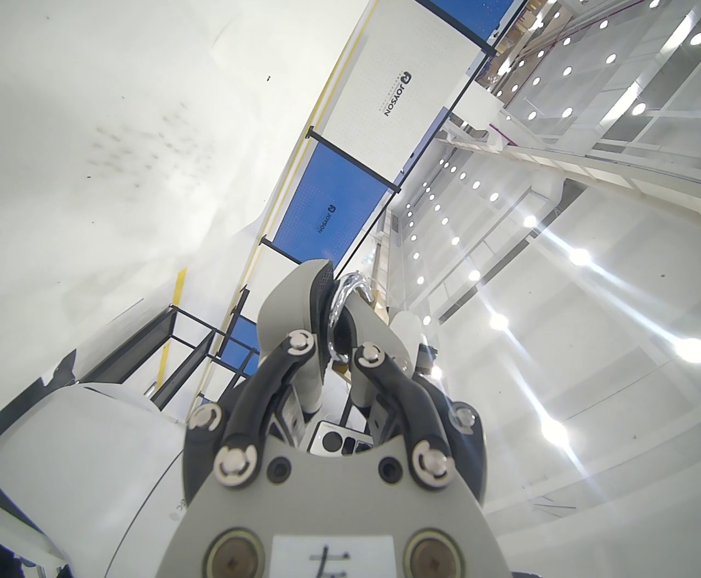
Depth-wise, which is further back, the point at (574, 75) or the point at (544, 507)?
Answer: The point at (574, 75).
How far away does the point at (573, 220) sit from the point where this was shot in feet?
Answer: Approximately 24.7ft.
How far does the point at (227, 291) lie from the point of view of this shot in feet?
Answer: Approximately 12.6ft.
